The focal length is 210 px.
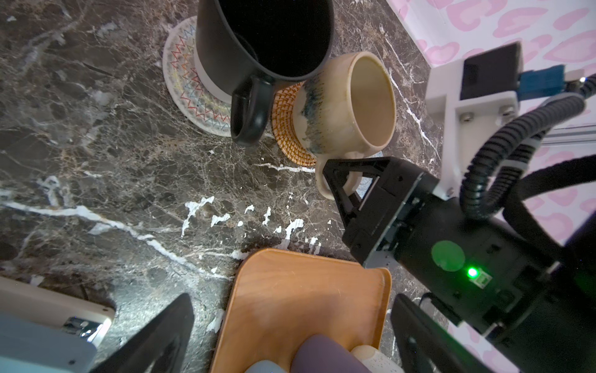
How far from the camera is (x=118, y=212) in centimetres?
17.4

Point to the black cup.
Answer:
(258, 42)

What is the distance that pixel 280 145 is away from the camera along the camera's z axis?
0.826 feet

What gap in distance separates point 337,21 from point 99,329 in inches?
16.20

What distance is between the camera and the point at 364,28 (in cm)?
32.9

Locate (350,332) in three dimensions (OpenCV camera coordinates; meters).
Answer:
(0.099, 0.225, 0.344)

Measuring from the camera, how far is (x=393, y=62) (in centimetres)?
37.7

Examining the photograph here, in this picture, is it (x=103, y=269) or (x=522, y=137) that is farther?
(x=103, y=269)

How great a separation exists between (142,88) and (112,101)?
2.5 cm

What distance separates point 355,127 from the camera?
0.18 metres

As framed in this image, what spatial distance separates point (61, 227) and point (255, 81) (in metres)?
0.18

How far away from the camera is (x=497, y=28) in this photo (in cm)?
38.5

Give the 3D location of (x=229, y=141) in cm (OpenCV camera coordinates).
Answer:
(-6.4, -4.5, 22.2)

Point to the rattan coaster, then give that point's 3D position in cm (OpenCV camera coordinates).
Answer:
[287, 129], at (-0.3, -6.4, 25.4)

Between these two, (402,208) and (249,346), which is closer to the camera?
(402,208)

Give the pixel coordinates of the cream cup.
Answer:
(351,106)

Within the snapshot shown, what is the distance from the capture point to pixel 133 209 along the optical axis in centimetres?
17.9

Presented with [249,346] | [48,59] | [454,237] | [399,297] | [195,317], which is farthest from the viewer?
[249,346]

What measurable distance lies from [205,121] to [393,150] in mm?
333

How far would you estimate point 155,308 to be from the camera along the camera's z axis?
0.19 metres
